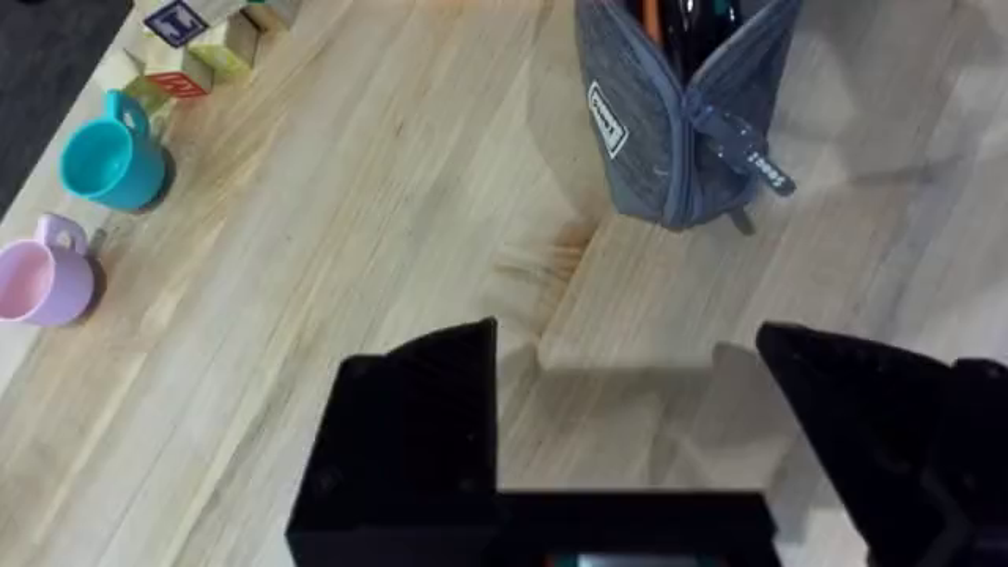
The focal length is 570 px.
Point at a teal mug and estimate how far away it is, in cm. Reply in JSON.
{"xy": [114, 158], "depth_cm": 39.8}
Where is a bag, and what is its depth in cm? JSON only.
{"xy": [681, 131], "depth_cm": 25.5}
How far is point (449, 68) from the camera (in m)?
0.38
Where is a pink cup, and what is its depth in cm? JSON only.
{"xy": [48, 274], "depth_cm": 37.0}
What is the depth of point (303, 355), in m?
0.35
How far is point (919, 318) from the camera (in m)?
0.29
